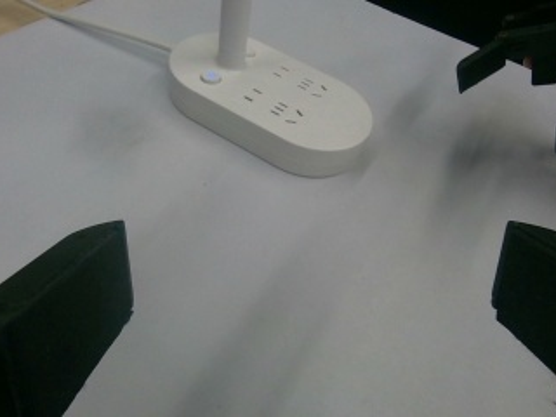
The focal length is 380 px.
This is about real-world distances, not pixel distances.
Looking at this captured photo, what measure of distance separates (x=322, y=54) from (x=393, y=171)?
168mm

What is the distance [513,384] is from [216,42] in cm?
33.5

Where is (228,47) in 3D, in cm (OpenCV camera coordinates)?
(-3.9, -12.5, 29.3)

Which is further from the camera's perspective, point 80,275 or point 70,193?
point 70,193

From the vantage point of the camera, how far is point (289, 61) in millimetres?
332

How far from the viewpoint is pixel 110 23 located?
37.4cm

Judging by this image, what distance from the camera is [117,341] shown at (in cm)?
20.0

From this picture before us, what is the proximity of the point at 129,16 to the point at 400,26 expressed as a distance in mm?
322

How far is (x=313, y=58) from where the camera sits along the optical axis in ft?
1.31

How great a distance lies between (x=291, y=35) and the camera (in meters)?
0.42

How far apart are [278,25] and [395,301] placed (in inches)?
13.10

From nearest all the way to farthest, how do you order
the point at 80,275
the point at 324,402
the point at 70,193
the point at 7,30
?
the point at 80,275, the point at 324,402, the point at 70,193, the point at 7,30

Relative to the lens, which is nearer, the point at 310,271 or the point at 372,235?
the point at 310,271

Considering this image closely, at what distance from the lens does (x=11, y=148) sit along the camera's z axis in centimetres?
26.3

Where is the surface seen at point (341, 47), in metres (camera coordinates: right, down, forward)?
(0.071, -0.179, 0.420)

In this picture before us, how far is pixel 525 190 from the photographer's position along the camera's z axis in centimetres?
33.0

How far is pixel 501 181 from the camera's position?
33.1 cm

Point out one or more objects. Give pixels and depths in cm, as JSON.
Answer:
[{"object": "small lit button", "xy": [209, 77], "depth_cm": 29.4}]
